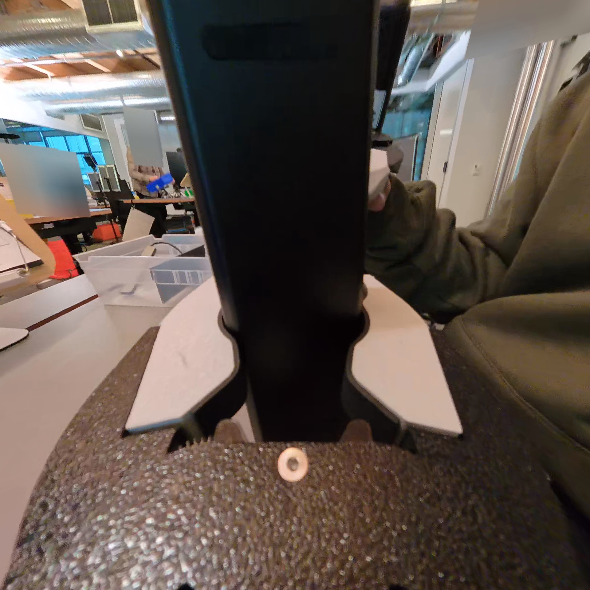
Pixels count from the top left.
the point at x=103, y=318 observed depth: 43.9 cm
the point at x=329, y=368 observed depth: 9.2 cm
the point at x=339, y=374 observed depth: 9.4 cm
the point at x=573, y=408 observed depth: 17.6 cm
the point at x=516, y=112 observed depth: 291.0 cm
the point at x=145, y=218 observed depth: 320.8 cm
